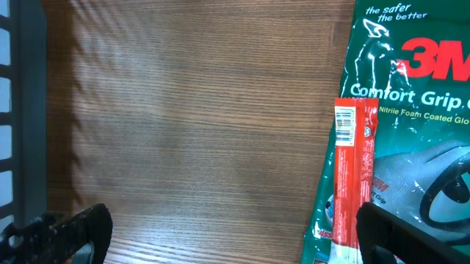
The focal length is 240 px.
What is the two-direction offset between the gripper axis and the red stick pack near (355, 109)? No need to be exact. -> 0.10 m right and 0.00 m up
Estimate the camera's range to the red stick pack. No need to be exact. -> ~0.19 m
